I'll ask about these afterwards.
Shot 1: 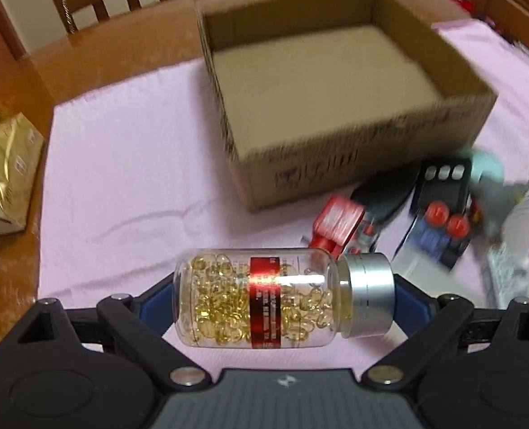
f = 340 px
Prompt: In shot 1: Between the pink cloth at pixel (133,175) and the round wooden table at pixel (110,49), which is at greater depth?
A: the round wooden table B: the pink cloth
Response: A

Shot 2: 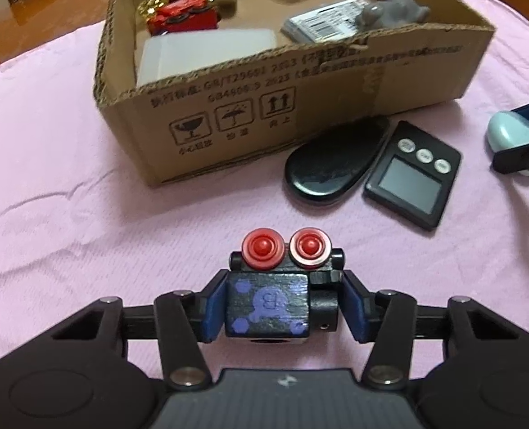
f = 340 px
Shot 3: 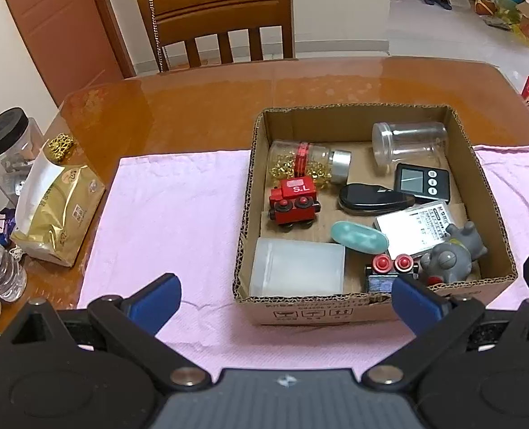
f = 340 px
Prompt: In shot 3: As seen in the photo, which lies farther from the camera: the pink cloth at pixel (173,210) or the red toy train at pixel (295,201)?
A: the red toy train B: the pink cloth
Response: B

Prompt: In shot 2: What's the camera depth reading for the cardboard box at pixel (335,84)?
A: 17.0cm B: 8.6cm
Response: A

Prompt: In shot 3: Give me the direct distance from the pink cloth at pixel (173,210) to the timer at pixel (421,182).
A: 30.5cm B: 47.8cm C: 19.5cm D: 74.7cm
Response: A

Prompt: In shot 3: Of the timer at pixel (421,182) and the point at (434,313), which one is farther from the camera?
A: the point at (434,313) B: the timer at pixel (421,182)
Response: B

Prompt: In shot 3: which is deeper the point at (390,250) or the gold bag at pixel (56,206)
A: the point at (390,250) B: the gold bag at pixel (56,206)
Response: B

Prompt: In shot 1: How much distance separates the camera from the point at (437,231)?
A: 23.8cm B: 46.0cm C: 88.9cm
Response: A

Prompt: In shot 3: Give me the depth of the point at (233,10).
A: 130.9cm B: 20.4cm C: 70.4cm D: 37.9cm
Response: C

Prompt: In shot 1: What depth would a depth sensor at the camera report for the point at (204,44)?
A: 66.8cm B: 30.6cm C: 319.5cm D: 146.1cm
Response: B

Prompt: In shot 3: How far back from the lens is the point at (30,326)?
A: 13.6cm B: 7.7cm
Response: B

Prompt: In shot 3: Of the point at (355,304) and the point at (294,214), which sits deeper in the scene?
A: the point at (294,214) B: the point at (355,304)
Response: A

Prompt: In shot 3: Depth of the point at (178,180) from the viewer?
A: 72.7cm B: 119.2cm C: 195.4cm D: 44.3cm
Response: D

